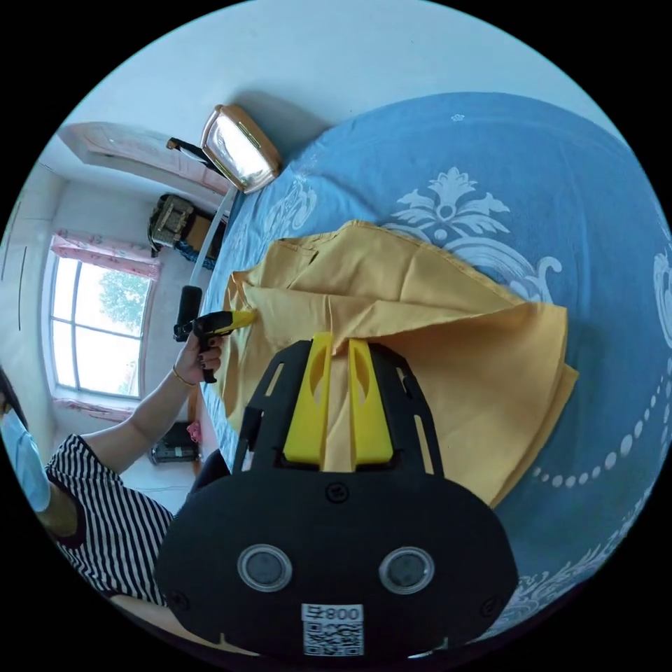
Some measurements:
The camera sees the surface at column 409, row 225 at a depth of 0.179 meters.
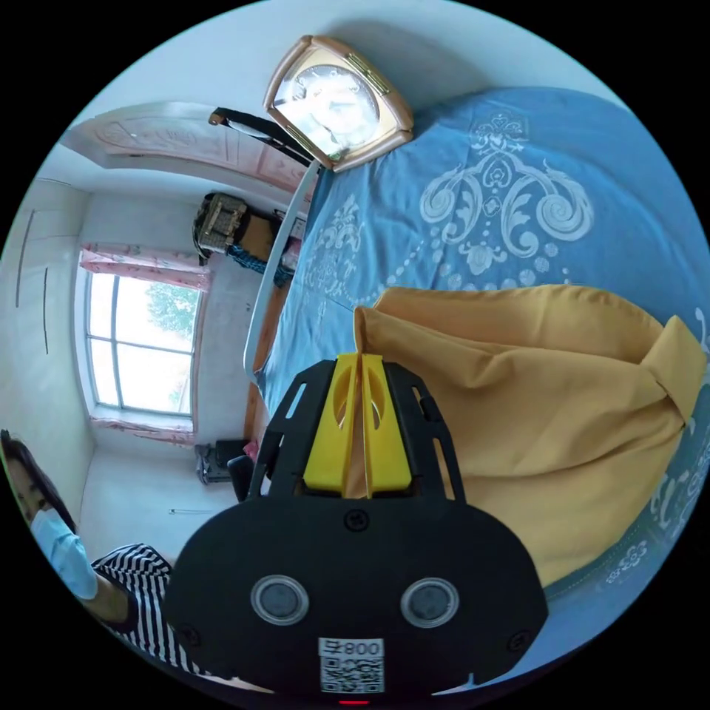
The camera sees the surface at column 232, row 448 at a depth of 2.864 meters.
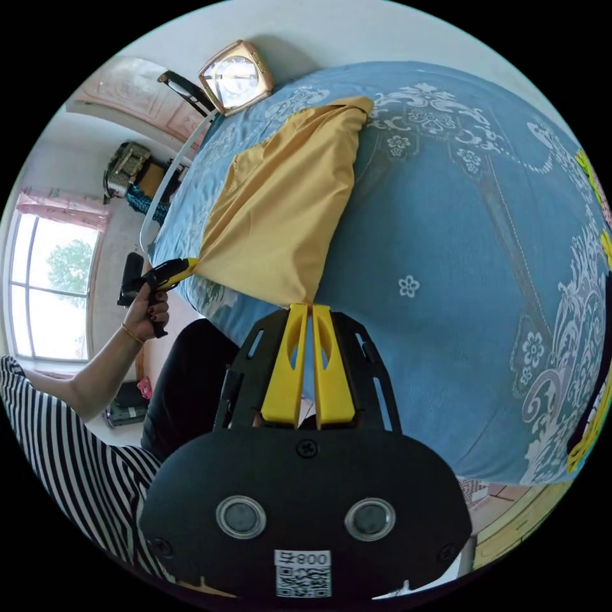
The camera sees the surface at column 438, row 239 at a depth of 0.143 meters.
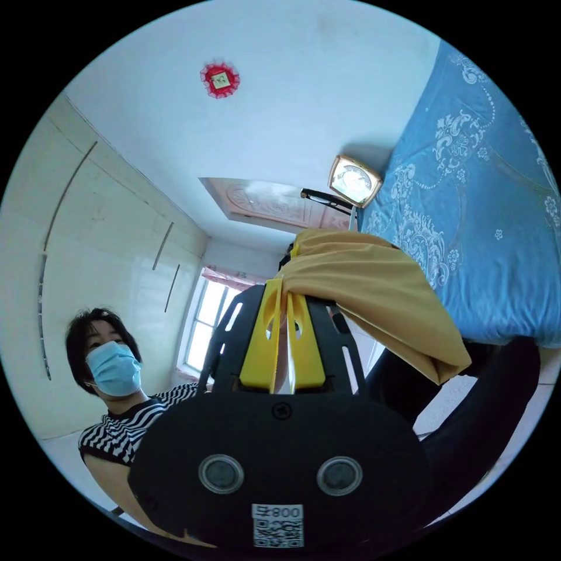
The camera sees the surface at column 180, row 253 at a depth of 2.657 meters.
